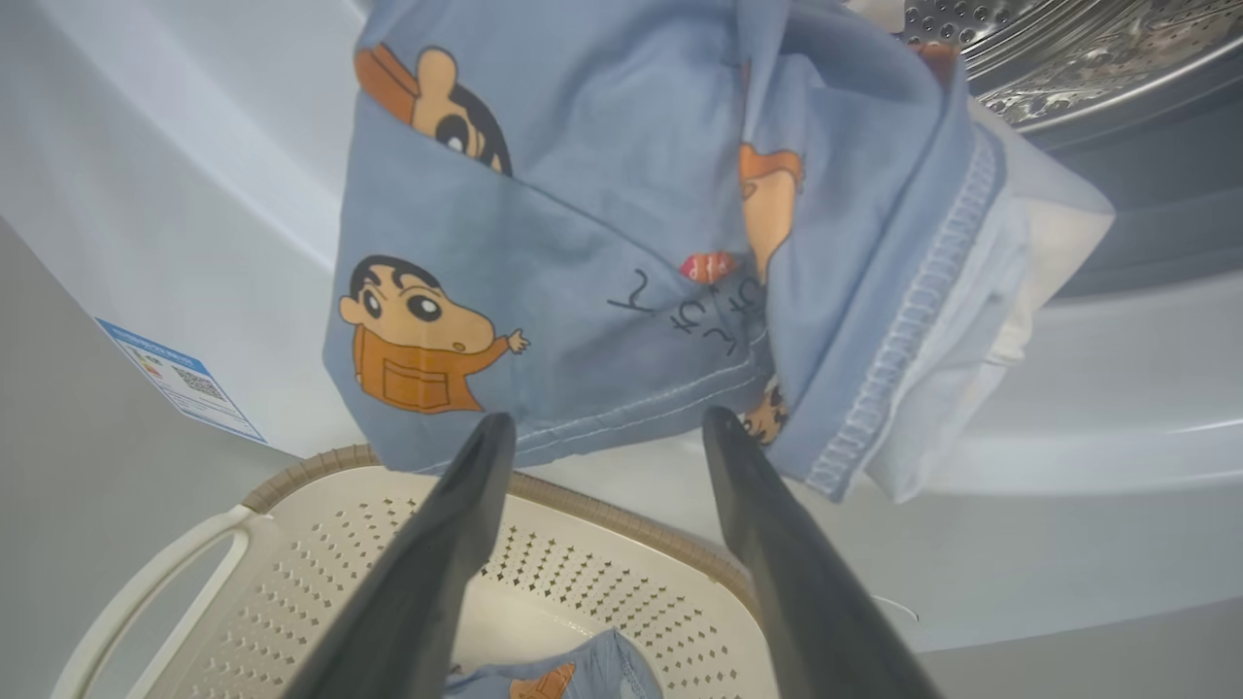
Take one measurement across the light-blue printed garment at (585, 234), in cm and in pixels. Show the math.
Physical size ≈ 13.2 cm
Endpoints: (342, 219), (966, 259)
Apparent size = √((966 − 342)² + (259 − 219)²) = 625 px
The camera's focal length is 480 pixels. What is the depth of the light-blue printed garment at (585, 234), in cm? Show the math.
Depth = focal length × physical size / apparent size = 480 × 13.2 / 625 = 10.1 cm
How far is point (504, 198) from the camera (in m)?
0.103
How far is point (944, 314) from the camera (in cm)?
8.4
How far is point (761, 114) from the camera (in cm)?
8.9
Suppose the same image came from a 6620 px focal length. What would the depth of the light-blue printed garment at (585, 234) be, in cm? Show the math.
Depth = focal length × physical size / apparent size = 6620 × 13.2 / 625 = 139.8 cm
